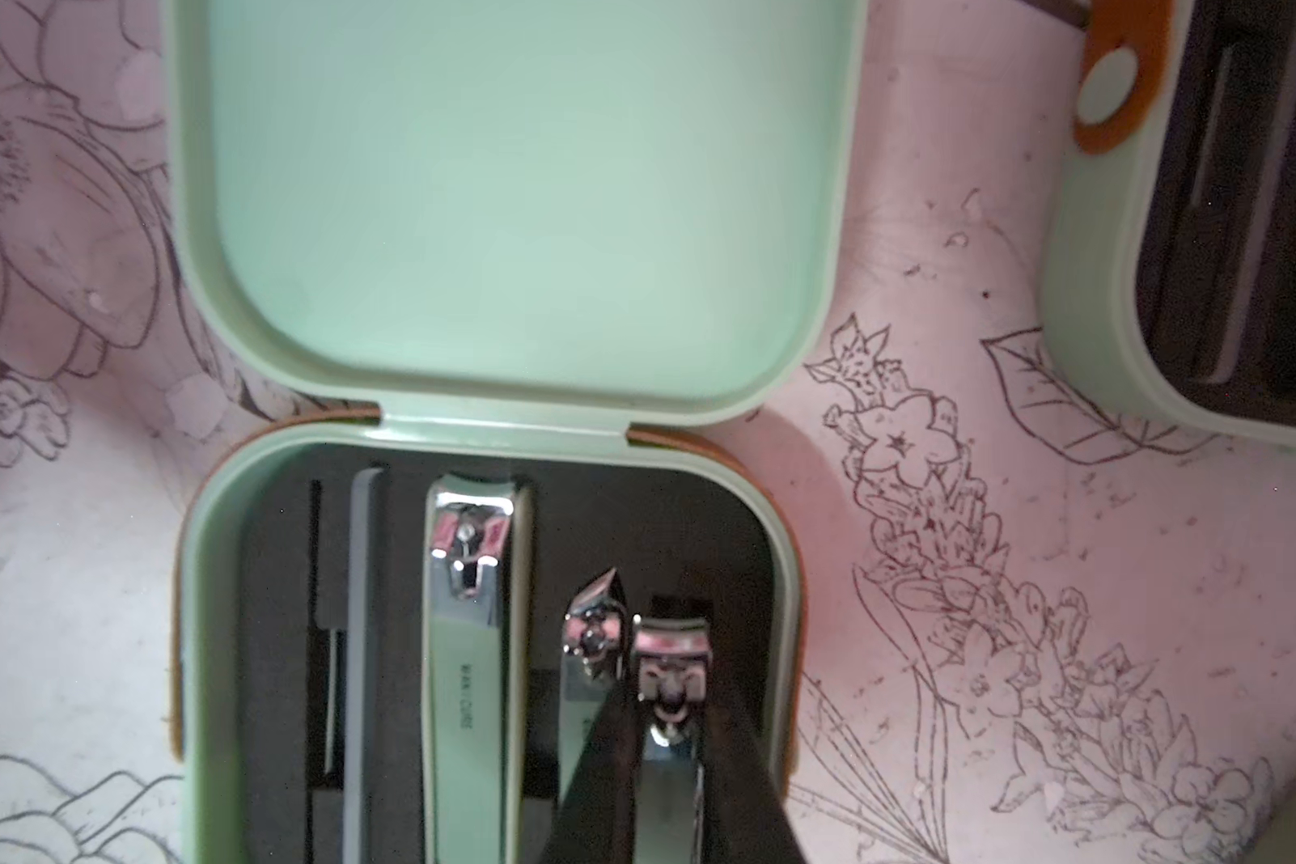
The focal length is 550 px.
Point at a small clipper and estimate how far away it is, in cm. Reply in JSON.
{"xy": [472, 506], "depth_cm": 9.7}
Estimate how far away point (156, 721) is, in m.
0.116
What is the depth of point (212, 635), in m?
0.098
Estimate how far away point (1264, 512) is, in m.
0.121
